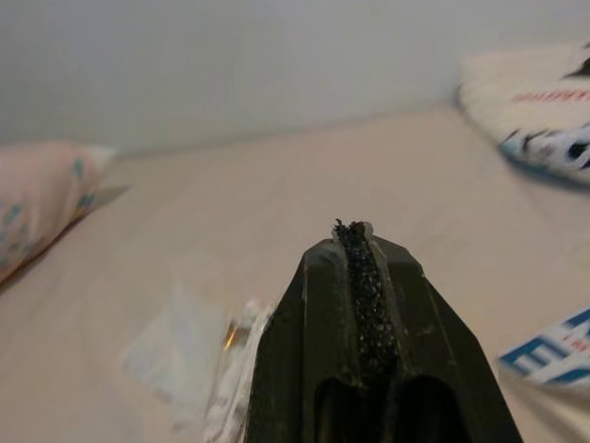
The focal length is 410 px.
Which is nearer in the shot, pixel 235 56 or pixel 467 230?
pixel 467 230

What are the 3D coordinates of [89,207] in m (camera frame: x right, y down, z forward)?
(-0.368, -0.025, 0.740)

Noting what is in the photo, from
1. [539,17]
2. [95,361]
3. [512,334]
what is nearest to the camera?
[512,334]

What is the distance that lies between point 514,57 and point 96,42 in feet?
2.93

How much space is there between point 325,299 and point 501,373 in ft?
0.85

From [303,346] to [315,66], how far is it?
89.1 centimetres

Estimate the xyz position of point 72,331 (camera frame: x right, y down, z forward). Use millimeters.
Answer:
(-236, 118, 440)

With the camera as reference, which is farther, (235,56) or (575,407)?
(235,56)

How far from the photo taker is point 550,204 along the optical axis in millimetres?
454

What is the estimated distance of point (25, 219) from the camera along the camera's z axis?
56.6 cm

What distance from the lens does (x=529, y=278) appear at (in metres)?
0.36

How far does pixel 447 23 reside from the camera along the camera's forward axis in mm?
826

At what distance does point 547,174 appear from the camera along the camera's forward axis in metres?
0.51

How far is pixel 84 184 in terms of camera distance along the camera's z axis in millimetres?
688

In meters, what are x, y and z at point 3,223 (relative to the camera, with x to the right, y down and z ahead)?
(-0.374, 0.003, 0.533)

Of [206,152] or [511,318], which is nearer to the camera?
[511,318]

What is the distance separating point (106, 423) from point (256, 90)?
74.2 cm

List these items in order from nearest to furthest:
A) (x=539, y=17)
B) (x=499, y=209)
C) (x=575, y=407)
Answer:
(x=575, y=407) → (x=499, y=209) → (x=539, y=17)

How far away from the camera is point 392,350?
0.06 m

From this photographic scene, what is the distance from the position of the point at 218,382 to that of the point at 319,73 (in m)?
0.72

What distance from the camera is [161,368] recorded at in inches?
14.14

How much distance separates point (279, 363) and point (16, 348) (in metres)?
0.49

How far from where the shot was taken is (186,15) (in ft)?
2.81
